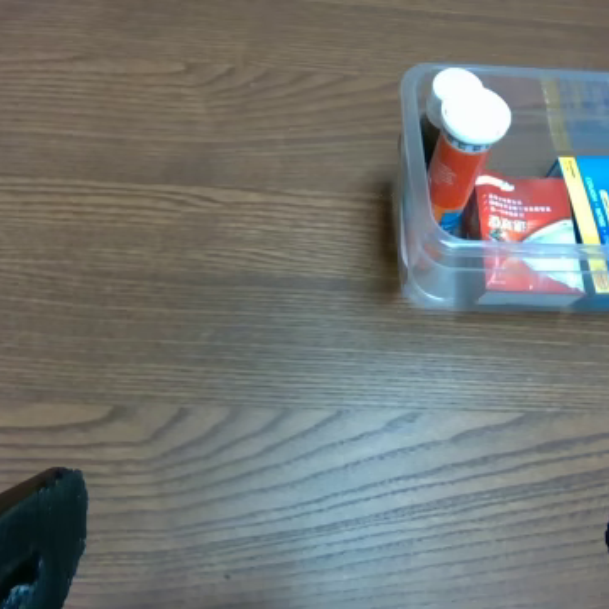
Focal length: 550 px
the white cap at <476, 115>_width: 1.3 in.
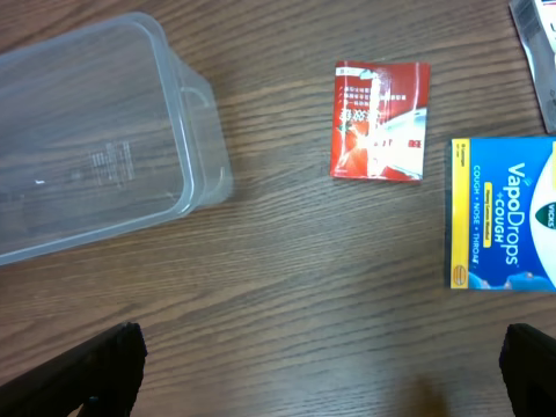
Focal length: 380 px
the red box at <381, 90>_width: 2.7 in.
